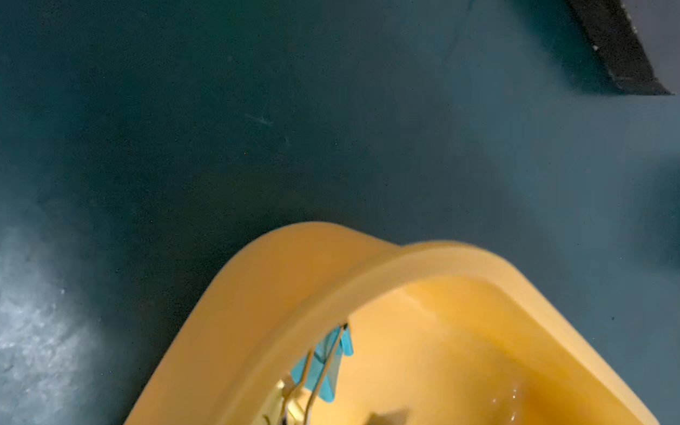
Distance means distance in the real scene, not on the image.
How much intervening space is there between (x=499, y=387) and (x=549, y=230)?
0.089 metres

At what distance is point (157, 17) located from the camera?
0.095 metres

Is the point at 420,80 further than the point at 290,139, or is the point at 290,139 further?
the point at 420,80

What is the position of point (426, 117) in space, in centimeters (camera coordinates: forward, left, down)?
(15.0, -3.2, -3.4)

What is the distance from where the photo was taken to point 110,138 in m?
0.094

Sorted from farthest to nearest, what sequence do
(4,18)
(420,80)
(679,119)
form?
(679,119)
(420,80)
(4,18)

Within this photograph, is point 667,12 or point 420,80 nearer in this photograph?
point 420,80

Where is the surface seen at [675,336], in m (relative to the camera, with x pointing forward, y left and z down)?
(0.348, -0.286, 0.103)

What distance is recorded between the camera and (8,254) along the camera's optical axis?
0.086 meters

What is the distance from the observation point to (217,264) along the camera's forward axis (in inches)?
4.63

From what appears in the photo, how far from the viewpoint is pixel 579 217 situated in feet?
0.730

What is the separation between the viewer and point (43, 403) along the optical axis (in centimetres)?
9.7

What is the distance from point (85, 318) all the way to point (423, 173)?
13.2 centimetres

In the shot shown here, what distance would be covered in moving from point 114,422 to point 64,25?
0.371 ft

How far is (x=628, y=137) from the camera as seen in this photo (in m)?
0.228

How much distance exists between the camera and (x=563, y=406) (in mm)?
209

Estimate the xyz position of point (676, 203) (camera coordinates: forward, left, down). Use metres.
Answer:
(0.280, -0.224, -0.004)

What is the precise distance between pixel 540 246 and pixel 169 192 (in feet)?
0.629

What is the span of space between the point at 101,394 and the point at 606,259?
284mm

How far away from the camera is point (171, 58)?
0.099 meters

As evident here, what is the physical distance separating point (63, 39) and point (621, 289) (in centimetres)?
33.1

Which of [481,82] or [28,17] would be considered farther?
[481,82]

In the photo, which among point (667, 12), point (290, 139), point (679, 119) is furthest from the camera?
point (679, 119)
